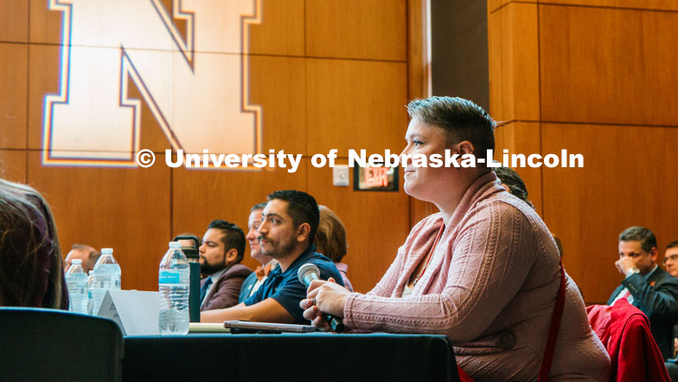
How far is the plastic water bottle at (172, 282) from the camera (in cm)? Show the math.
Edge pixels: (174, 241), (174, 334)
Actual size ≈ 23.7 cm
Apparent size = 334 - 241 = 93 px
Focal length ≈ 830 px
Distance from the camera = focal length * actual size / apparent size = 830 * 23.7 / 93 = 211.5 cm
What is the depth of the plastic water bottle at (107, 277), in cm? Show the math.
Edge pixels: (101, 249), (101, 306)
Actual size ≈ 17.8 cm
Apparent size = 306 - 249 = 57 px
Distance from the camera = focal length * actual size / apparent size = 830 * 17.8 / 57 = 259.2 cm
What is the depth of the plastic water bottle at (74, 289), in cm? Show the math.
Edge pixels: (74, 259), (80, 313)
Actual size ≈ 16.1 cm
Apparent size = sqrt((80 - 74)^2 + (313 - 259)^2) = 54 px
Distance from the camera = focal length * actual size / apparent size = 830 * 16.1 / 54 = 247.5 cm
